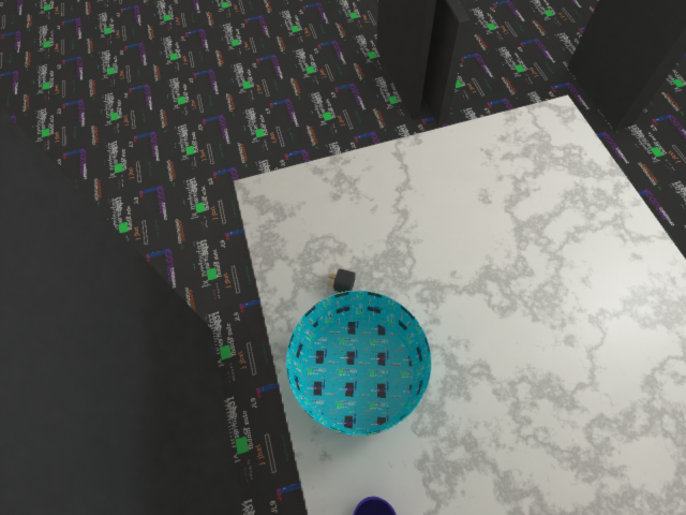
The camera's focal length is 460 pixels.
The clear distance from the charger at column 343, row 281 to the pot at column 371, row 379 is 0.04 m.
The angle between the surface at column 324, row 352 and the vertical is 90°.
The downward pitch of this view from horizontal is 63°.
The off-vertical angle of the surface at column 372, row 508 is 90°.
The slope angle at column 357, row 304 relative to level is 80°.
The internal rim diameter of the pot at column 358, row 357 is 0.26 m.
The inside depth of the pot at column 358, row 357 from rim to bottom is 0.11 m.
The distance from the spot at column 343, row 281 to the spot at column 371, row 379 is 0.21 m.
